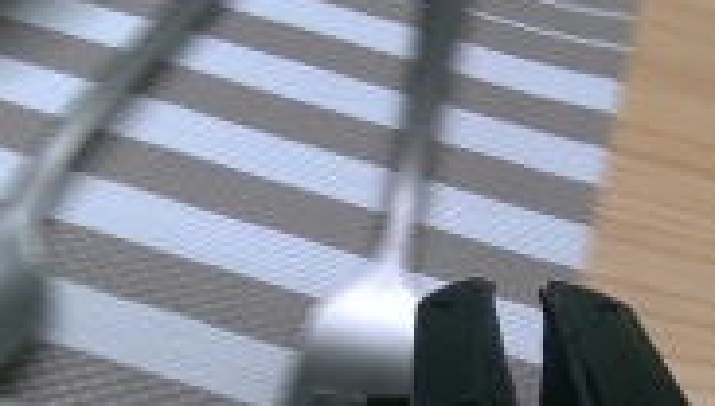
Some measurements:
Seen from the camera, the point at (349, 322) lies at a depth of 0.141 m.
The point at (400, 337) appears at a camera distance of 0.134 m.
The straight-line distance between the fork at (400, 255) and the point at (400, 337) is 0.021 m.
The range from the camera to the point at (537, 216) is 0.161 m.
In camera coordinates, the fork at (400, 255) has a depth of 0.151 m.
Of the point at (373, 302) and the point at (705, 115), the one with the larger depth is the point at (705, 115).
